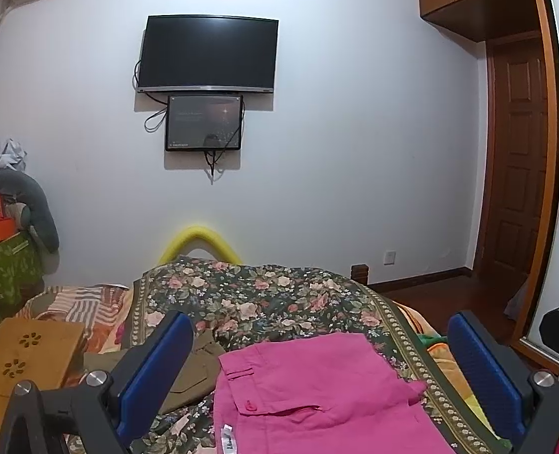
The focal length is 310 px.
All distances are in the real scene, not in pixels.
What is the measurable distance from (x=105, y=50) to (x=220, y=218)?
3.987 feet

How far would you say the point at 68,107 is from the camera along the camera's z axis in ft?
4.404

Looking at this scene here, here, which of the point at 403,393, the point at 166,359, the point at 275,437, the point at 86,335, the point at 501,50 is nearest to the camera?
the point at 166,359

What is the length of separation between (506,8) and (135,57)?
226.8 cm

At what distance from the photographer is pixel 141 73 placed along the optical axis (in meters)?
1.356

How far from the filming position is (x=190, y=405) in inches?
20.40

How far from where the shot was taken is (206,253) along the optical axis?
172.1cm

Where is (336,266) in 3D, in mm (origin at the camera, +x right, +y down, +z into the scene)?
(374, 262, 1982)

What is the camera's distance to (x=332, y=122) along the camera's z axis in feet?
5.742

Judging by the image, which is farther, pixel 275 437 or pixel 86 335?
pixel 86 335

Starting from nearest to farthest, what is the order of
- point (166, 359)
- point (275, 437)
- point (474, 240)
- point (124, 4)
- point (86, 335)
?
point (166, 359), point (275, 437), point (86, 335), point (124, 4), point (474, 240)

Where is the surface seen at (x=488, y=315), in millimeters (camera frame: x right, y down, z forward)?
(1385, 609, 1661)

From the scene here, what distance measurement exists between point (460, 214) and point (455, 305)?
2.588 ft

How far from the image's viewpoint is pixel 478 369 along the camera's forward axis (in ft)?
0.264

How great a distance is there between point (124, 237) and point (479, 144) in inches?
105.99

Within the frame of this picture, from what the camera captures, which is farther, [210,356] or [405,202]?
[405,202]

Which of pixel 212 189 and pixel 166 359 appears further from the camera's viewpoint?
pixel 212 189

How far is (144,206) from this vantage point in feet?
5.204

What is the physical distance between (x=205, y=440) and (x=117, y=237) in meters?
1.482

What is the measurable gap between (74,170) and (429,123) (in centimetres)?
232.1

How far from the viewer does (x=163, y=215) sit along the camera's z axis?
1626 mm

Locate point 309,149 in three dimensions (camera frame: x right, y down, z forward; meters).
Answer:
(0.172, -0.453, 1.755)

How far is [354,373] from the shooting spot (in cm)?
52.5
